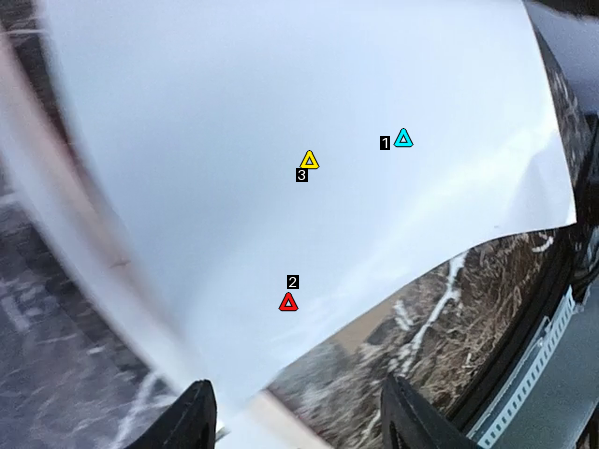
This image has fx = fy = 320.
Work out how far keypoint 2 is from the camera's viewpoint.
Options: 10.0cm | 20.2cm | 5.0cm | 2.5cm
20.2cm
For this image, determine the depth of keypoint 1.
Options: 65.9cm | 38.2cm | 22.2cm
22.2cm
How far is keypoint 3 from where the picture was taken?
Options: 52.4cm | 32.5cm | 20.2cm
20.2cm
